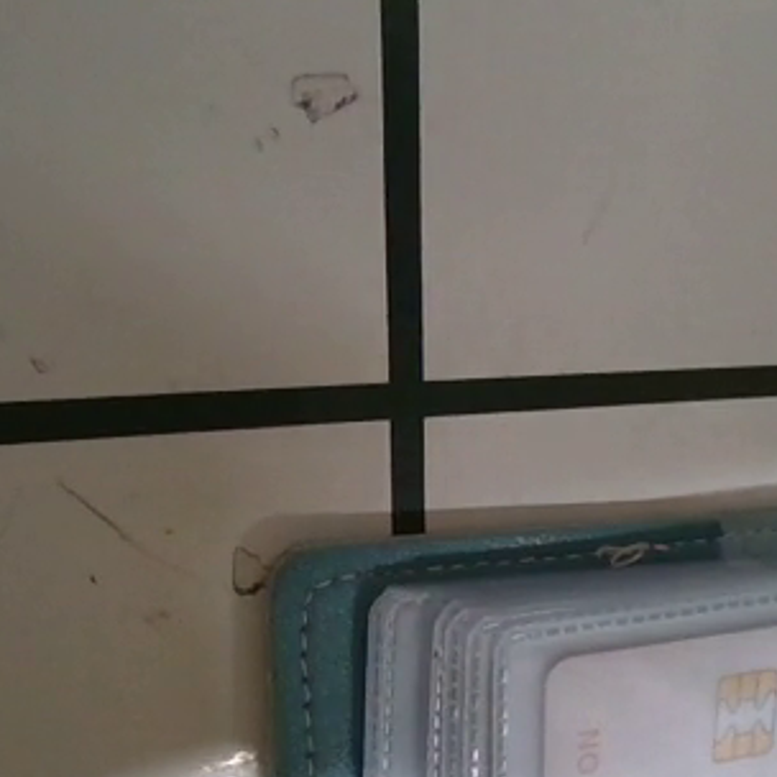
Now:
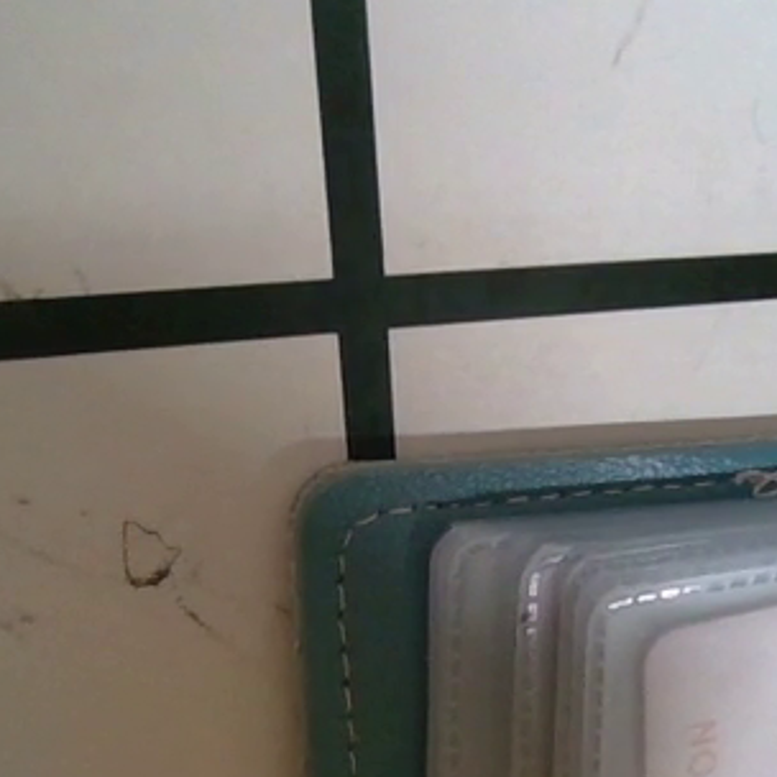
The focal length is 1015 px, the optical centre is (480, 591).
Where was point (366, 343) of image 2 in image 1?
[409, 427]
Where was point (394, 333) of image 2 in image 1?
[428, 421]
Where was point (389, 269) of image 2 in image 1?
[427, 376]
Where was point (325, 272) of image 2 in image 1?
[383, 377]
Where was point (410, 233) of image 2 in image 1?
[442, 352]
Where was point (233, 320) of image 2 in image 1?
[319, 410]
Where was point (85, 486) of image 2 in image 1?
[211, 522]
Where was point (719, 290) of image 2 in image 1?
[653, 394]
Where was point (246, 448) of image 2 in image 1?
[322, 498]
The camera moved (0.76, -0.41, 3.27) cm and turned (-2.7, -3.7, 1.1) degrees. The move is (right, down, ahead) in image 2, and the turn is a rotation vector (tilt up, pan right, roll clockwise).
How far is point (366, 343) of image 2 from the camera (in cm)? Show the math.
Match in image 1: (409, 427)
Lens distortion: small
Corrected for the turn = (409, 427) rotated by (2.7, 3.7, -1.1) degrees = (471, 379)
Disparity in x = 471 − 366 = 105 px
Pixels from centre = 471 − 480 = -9 px
Depth = (focal length × move right − pixels from centre × move ahead) / disparity = (1015 × 0.76 − (-9) × 3.27) / 105 = (771.4 − (-29.43)) / 105 = 800.83 / 105 = 7.6 cm
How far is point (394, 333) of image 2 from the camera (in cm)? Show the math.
Match in image 1: (428, 421)
Lens distortion: small
Corrected for the turn = (428, 421) rotated by (2.7, 3.7, -1.1) degrees = (490, 372)
Disparity in x = 490 − 394 = 96 px
Pixels from centre = 490 − 480 = 10 px
Depth = (focal length × move right − pixels from centre × move ahead) / disparity = (1015 × 0.76 − 10 × 3.27) / 96 = (771.4 − 32.7) / 96 = 738.7 / 96 = 7.7 cm
